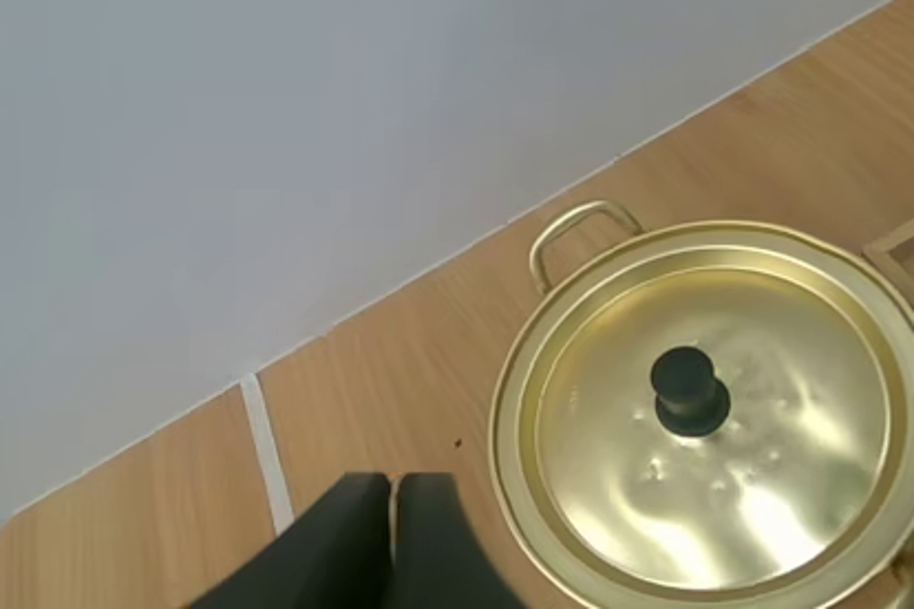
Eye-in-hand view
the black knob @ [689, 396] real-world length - 3.4 cm.
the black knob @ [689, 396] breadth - 2.4 cm.
